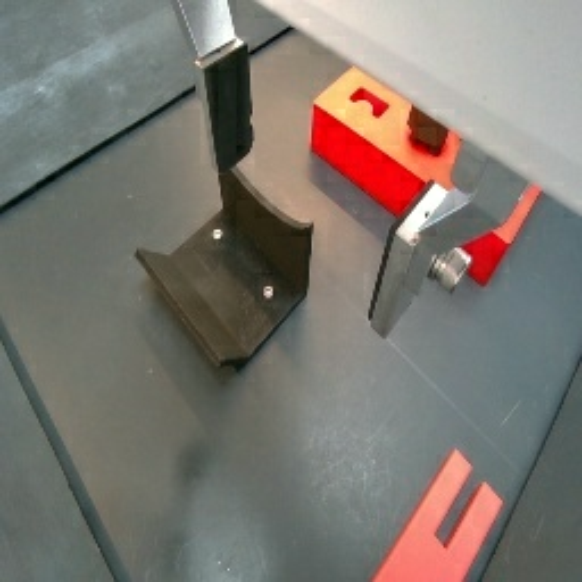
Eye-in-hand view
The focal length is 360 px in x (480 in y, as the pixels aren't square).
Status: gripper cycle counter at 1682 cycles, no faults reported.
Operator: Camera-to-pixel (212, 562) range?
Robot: Approximately 9.7in
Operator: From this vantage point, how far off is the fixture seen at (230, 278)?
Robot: Approximately 13.6in
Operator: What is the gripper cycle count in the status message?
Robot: 1682 cycles
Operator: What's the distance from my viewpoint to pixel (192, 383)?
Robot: Approximately 12.0in
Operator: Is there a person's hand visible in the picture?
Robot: No, there is no hand in view.
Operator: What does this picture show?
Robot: A robot gripper's two fingers hang over a grey surface holding a black bracket-like part with two screws, a red block and a red forked piece.
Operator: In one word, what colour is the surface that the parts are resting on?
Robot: Grey
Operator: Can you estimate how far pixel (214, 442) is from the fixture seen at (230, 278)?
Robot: Approximately 4.6in
